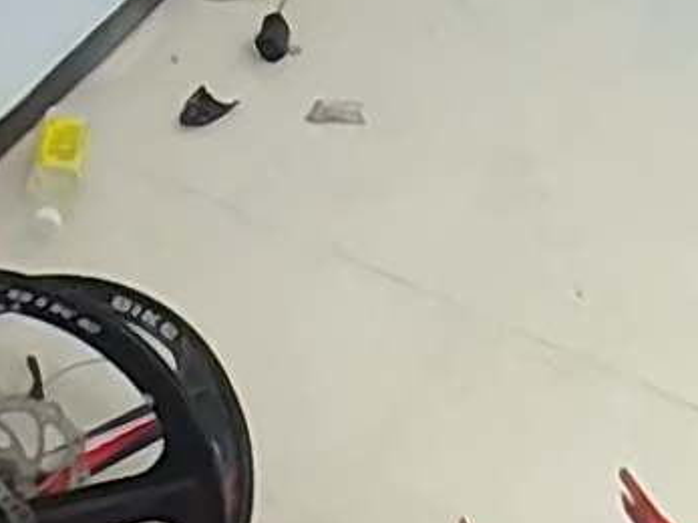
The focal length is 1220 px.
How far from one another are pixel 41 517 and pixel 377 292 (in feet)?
1.635

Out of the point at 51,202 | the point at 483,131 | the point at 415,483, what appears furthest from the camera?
the point at 483,131

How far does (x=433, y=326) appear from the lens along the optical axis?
4.276ft

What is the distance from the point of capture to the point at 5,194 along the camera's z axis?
4.615ft

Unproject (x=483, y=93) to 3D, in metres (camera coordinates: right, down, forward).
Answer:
(0.177, -0.220, 1.591)

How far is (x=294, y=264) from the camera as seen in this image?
135.2 cm

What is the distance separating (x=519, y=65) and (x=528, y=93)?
0.189 ft

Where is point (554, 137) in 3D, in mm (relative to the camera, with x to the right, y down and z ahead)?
(258, -155, 1533)

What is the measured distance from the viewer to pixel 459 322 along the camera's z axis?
51.62 inches

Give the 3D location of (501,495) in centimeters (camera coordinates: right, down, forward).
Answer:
(14.3, 21.8, 117.8)

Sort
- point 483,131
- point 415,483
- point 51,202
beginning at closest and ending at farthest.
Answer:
point 415,483 < point 51,202 < point 483,131

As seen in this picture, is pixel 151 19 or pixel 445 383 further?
pixel 151 19

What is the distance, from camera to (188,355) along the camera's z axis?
1131 mm

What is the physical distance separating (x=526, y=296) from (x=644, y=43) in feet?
1.728

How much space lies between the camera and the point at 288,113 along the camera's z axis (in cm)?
151.9

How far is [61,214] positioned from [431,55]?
564 millimetres

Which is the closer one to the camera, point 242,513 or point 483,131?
point 242,513

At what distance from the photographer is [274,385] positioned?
1.220m

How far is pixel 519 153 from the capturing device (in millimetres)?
1499

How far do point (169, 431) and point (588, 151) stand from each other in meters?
0.759

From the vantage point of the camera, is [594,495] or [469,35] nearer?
[594,495]

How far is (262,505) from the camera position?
111.8 cm

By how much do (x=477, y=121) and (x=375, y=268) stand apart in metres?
0.292
